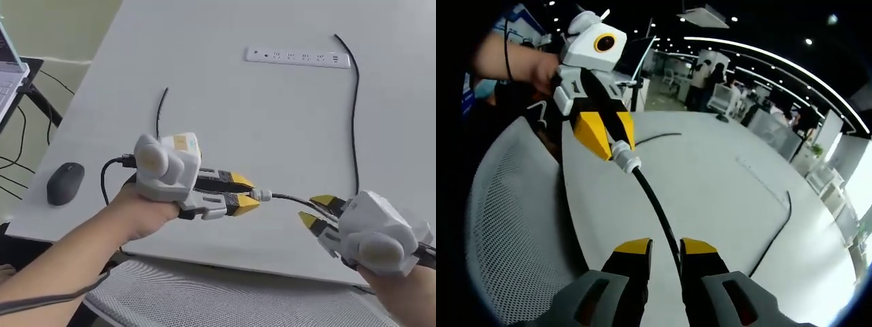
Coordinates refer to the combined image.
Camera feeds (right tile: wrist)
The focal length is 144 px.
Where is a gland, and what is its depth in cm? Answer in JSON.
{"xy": [624, 156], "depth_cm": 11.3}
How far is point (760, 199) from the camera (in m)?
0.373
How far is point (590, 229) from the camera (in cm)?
21.6
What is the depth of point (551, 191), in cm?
24.1
